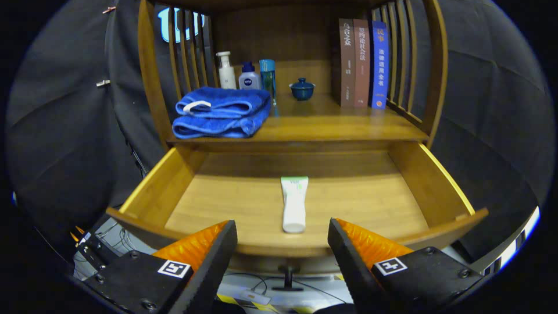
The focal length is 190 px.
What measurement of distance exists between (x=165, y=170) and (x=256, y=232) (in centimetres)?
21.1

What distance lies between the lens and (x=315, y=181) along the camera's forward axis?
38.6 centimetres

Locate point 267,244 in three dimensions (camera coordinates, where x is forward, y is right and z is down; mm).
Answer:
(274, -19, 160)

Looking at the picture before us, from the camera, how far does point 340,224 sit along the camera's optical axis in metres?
0.131

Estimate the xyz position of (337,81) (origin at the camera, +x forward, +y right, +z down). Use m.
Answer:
(0.465, 0.160, -0.237)

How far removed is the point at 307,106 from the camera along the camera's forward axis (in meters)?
0.476

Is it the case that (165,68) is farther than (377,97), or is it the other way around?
(165,68)

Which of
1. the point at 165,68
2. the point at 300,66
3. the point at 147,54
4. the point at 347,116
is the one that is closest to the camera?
the point at 147,54

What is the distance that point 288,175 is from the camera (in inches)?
16.08

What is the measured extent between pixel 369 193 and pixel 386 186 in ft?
0.156

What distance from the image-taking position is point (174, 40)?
0.311 meters

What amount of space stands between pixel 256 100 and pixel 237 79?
285 millimetres

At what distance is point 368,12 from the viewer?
391mm

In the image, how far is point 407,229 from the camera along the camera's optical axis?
25.2 centimetres

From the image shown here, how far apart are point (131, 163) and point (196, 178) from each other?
1.145 metres

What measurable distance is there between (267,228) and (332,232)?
0.193 meters

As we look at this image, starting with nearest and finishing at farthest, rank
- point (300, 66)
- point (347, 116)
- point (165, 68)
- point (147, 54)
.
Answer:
1. point (147, 54)
2. point (347, 116)
3. point (300, 66)
4. point (165, 68)

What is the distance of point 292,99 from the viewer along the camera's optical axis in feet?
1.775

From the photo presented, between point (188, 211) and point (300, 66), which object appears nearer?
point (188, 211)

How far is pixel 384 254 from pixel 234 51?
69.1cm

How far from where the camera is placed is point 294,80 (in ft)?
1.916

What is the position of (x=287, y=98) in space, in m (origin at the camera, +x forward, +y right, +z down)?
(0.551, 0.025, -0.203)

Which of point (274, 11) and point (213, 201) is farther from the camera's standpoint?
point (274, 11)
